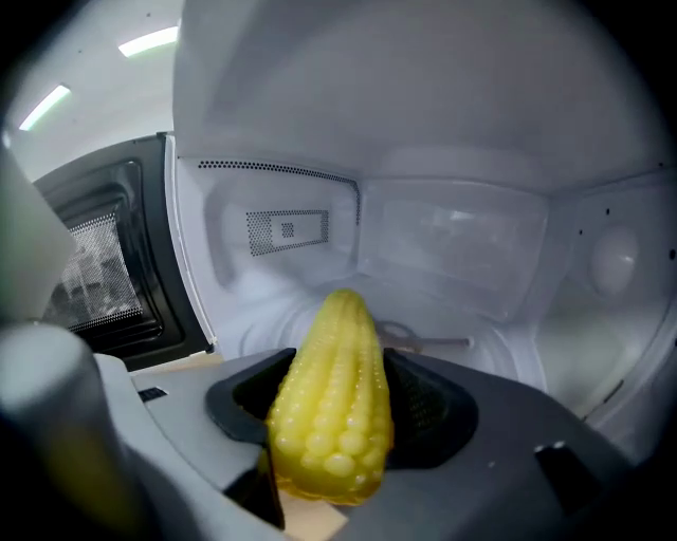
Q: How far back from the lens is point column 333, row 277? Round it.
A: 28 centimeters
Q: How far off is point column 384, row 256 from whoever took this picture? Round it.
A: 28 centimeters
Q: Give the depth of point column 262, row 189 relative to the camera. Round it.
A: 16 centimeters
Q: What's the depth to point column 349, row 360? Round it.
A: 8 centimeters
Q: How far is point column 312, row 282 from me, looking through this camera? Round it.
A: 25 centimeters
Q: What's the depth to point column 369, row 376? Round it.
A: 7 centimeters
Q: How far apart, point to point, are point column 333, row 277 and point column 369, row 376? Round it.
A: 21 centimeters
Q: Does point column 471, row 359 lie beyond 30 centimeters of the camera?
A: No
